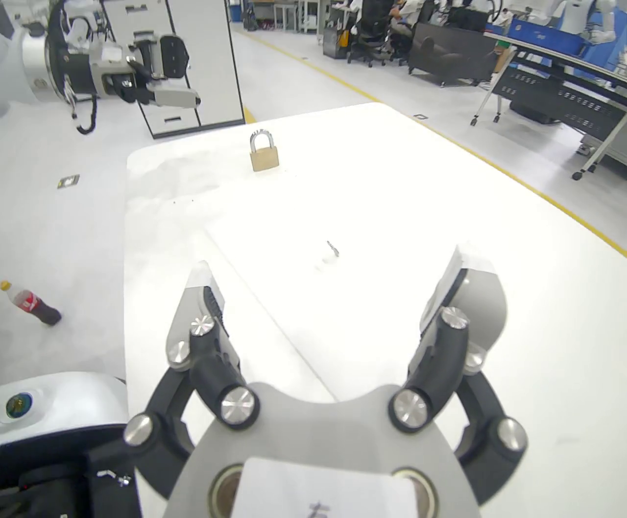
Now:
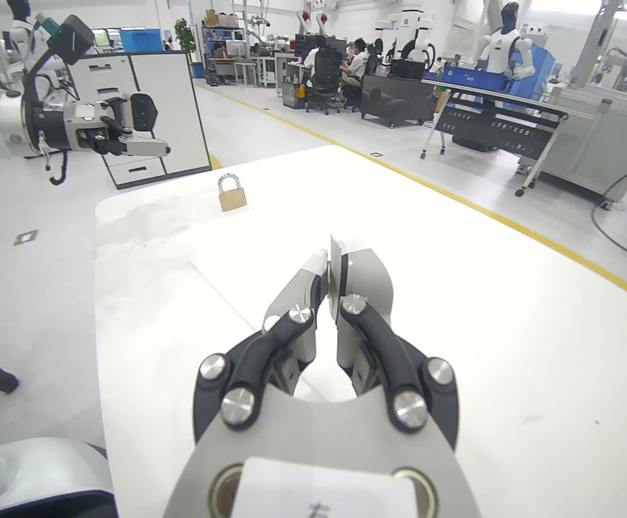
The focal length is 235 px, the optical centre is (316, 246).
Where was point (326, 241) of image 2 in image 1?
[359, 216]
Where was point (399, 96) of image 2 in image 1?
[456, 50]
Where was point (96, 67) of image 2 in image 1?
[133, 9]
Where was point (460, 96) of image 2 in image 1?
[526, 56]
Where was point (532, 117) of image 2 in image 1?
[605, 90]
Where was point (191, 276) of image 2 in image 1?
[218, 238]
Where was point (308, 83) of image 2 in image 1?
[353, 30]
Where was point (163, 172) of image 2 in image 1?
[197, 124]
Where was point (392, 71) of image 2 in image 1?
[450, 20]
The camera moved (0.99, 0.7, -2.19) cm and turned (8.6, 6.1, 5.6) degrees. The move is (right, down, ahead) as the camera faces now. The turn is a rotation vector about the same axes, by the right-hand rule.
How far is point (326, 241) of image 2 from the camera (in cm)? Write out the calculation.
Match in image 1: (359, 216)
Lens distortion: small
Without the rotation = (359, 216) rotated by (-8.6, -6.1, -5.6) degrees = (332, 249)
Disparity in y = 249 - 241 = 8 px, too small to triangulate
Estimated depth ≈ 36.3 cm
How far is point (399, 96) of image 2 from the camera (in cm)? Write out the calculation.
Match in image 1: (456, 50)
Lens distortion: too large to triangulate
Estimated depth ≈ 313.5 cm
